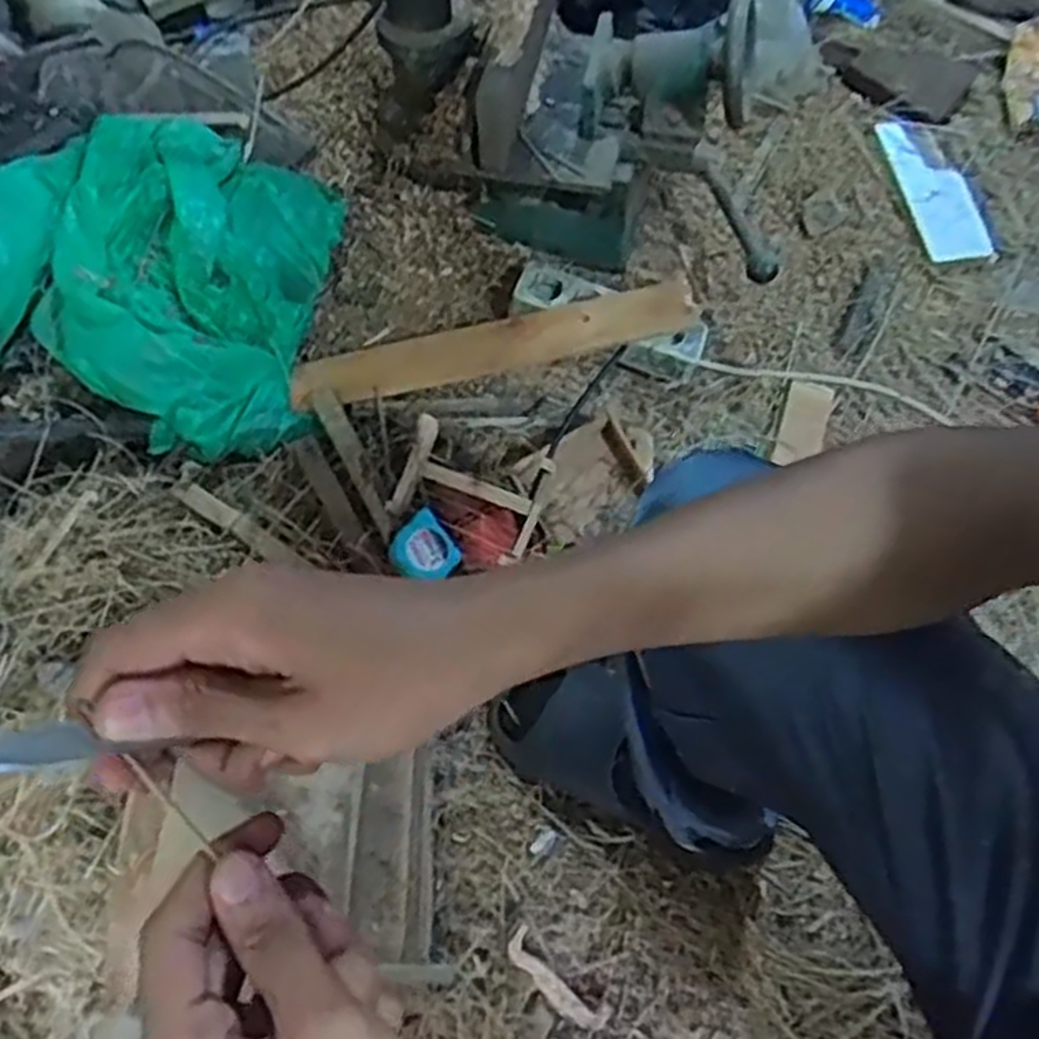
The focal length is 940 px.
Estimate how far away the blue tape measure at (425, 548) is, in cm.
83.8
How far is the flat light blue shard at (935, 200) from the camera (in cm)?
112.4
